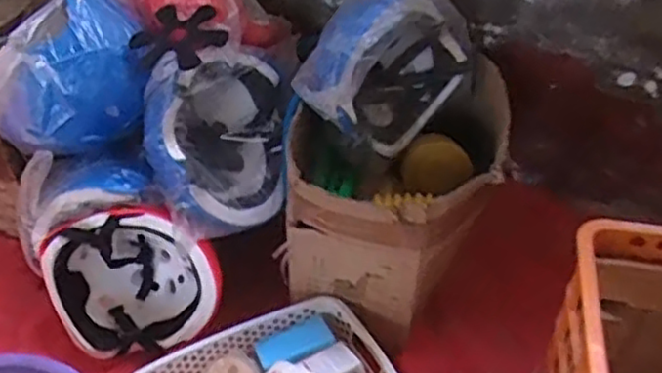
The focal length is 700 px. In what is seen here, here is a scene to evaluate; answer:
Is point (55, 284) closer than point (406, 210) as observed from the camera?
No

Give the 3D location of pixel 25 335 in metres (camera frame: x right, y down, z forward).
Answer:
(-0.437, 0.213, 0.996)

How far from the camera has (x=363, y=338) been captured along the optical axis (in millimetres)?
892

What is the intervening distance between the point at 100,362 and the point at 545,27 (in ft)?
2.61

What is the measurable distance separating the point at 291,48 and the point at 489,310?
499 millimetres

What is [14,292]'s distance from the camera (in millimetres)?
1053

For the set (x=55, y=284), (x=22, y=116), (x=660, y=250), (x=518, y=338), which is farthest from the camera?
(x=518, y=338)

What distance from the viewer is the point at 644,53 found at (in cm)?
99.5

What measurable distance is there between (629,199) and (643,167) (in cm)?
7.2

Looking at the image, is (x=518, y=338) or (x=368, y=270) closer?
(x=368, y=270)

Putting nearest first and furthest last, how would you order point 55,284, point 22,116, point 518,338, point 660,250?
point 660,250 < point 22,116 < point 55,284 < point 518,338

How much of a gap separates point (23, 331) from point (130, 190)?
29.3 cm

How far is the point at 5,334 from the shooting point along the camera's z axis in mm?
1003

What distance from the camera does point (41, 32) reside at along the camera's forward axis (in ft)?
2.74

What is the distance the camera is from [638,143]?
1128mm

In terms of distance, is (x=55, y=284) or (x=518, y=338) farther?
(x=518, y=338)

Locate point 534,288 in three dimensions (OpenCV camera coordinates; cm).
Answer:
(32.4, 16.2, 110.7)

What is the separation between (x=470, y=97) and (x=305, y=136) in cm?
26.8

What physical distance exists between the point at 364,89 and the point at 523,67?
257 mm

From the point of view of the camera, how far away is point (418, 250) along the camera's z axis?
85.0 centimetres

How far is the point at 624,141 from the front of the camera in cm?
113.1

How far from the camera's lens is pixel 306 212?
2.856 feet

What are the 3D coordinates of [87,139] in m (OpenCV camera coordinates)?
(-0.316, -0.061, 0.903)
